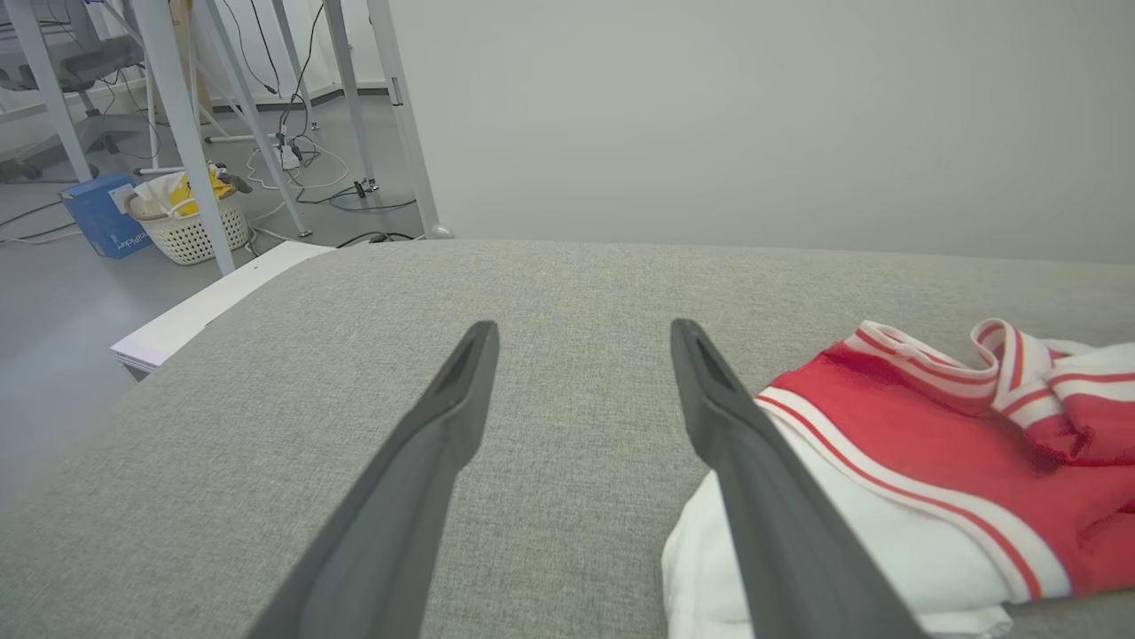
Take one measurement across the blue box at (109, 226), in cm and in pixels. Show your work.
Physical size ≈ 21.7 cm
Edges: (93, 179), (121, 257)
Size in pixels = √((121 − 93)² + (257 − 179)²) = 83 px
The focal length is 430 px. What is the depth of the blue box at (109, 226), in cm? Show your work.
Depth = focal length × physical size ÷ size in pixels = 430 × 21.7 ÷ 83 = 112.4 cm
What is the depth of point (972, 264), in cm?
33.0
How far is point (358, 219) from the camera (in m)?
1.32
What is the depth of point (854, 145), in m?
0.50
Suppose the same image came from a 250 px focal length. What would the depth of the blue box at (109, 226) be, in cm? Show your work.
Depth = focal length × physical size ÷ size in pixels = 250 × 21.7 ÷ 83 = 65.4 cm
